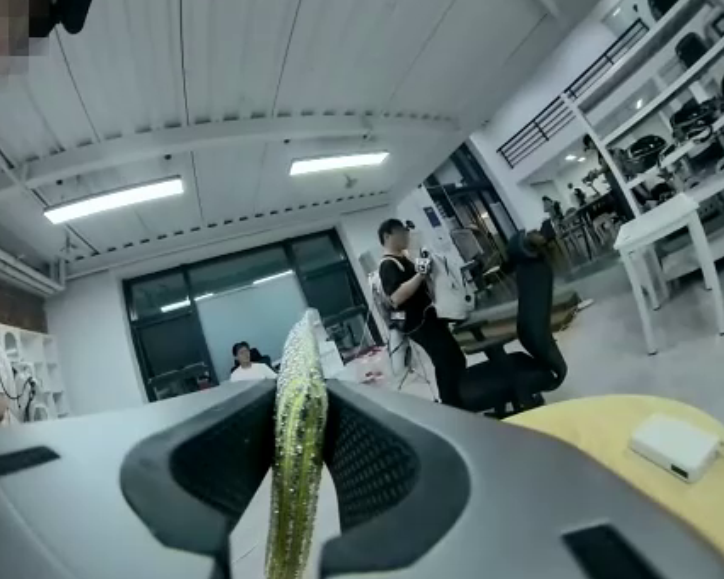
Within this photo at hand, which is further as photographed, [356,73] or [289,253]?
[289,253]

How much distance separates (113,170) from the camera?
158.8 cm

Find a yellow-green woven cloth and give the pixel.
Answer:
(293, 503)

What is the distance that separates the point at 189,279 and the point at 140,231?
1163mm

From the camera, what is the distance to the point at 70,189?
1409mm

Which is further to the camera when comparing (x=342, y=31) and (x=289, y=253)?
(x=289, y=253)

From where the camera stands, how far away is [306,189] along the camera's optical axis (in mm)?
3781

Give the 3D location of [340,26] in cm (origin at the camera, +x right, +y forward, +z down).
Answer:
(-4.1, 141.7, -204.5)

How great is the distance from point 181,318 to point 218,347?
30.07 inches

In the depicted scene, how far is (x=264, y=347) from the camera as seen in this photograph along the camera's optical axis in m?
3.979

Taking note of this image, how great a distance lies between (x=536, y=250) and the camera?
1429mm

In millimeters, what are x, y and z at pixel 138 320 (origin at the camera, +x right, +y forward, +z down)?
(-3388, 3041, 592)

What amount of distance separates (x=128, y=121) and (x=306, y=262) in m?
3.625

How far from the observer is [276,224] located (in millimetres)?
4061

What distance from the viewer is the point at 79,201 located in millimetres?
1231

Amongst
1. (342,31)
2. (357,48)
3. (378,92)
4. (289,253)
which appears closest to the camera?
(342,31)

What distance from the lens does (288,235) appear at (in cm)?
443.7

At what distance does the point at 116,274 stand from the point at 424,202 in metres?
6.412
